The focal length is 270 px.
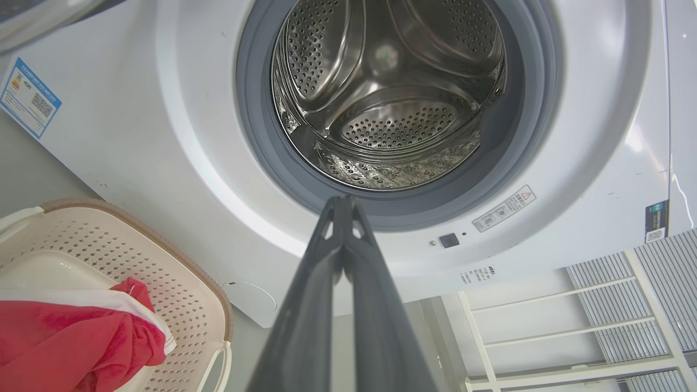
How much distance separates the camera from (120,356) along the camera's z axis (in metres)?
0.299

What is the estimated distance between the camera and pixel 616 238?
1.077 feet

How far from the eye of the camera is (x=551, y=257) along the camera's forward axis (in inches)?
14.17

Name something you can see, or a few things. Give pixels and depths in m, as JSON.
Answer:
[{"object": "basket", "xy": [180, 283], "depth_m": 0.416}]

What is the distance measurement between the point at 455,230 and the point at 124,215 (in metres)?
0.450

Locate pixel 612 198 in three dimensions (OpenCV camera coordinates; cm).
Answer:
(30.8, 1.1, 29.9)

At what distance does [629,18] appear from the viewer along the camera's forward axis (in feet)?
0.700

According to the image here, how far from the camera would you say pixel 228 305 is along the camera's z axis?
0.424 meters

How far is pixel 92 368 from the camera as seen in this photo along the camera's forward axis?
271 millimetres

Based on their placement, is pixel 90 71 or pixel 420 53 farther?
pixel 420 53

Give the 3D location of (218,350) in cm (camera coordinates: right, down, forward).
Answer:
(-19.2, 24.3, 39.7)

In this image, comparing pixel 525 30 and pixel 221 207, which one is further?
pixel 221 207

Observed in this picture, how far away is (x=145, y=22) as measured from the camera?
265mm

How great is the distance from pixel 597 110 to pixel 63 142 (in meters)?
0.676

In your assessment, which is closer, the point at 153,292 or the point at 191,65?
the point at 191,65

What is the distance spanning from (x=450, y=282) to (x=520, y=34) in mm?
339

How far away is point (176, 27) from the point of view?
0.920ft

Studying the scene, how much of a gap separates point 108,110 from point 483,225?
1.691ft
